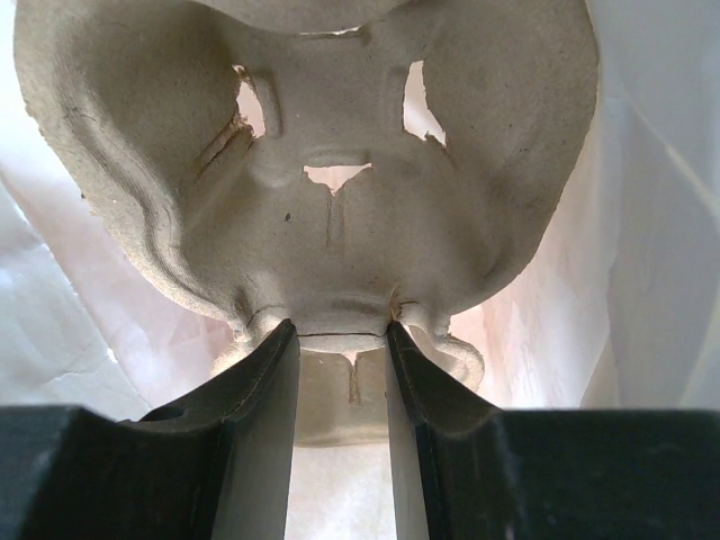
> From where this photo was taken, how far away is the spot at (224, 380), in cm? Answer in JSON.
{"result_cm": 9.3}
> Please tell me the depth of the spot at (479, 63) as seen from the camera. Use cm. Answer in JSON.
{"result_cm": 9.9}
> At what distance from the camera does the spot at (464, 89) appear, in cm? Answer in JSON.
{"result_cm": 10.7}
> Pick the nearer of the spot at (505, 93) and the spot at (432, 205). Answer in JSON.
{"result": "spot at (505, 93)"}
